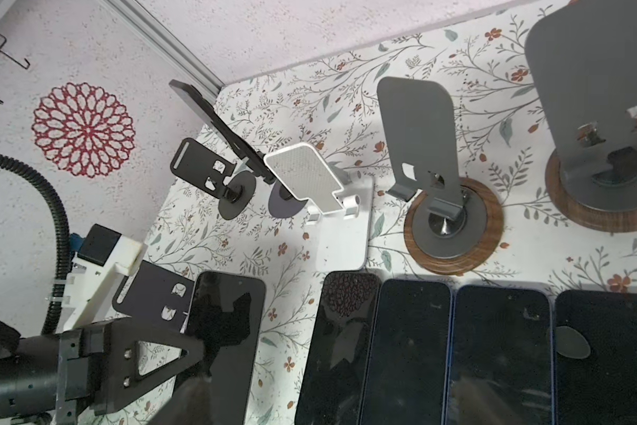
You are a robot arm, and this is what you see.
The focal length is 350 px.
Does the dark stand plate located at (155, 296) lie on the left-hand or right-hand side of the gripper? Easy: left.
How much farther forward along the gripper's pointing direction is the dark stand plate located at (155, 296) than the fingertips? I need it in cm. Close to 26.8 centimetres.
